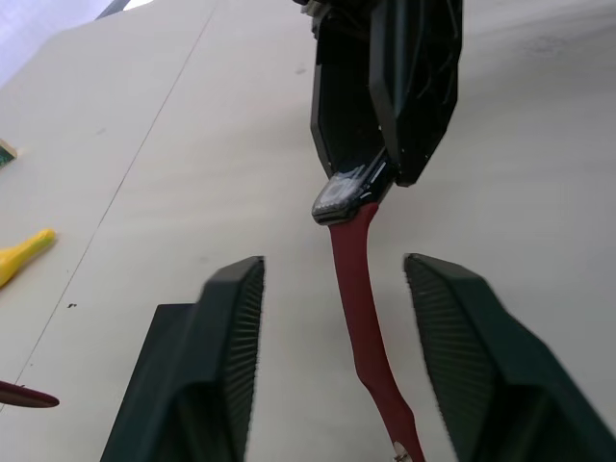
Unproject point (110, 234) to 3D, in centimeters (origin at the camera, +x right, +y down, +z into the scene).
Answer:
(-14.5, 0.2, 27.7)

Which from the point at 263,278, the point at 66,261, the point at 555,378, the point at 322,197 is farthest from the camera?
the point at 66,261

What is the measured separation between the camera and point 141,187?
11.76 inches

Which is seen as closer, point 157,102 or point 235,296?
point 235,296

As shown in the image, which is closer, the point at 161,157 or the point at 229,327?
the point at 229,327

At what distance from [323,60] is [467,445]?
12.9 centimetres

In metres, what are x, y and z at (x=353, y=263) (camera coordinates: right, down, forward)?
(0.013, 0.009, 0.112)

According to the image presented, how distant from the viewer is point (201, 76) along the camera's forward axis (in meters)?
0.373

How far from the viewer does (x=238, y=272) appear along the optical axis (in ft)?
0.263

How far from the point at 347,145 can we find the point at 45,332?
0.227 m

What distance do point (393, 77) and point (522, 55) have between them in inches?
8.17

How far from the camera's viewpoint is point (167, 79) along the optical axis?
0.401 meters

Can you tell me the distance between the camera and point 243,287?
74mm

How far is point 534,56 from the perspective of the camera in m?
0.244

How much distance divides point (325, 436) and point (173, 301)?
0.116 metres

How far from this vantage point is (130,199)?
294 mm

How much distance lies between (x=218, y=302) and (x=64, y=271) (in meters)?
0.254

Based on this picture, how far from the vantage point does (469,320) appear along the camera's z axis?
0.220 ft

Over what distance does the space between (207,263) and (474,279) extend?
0.575 ft

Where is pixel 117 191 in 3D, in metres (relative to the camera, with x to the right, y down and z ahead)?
(-0.156, -0.033, 0.309)

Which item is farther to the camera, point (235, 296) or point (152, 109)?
point (152, 109)

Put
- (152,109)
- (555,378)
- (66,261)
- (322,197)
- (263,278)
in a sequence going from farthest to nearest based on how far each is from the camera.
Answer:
(152,109) → (66,261) → (322,197) → (263,278) → (555,378)

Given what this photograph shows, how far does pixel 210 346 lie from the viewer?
0.199 feet
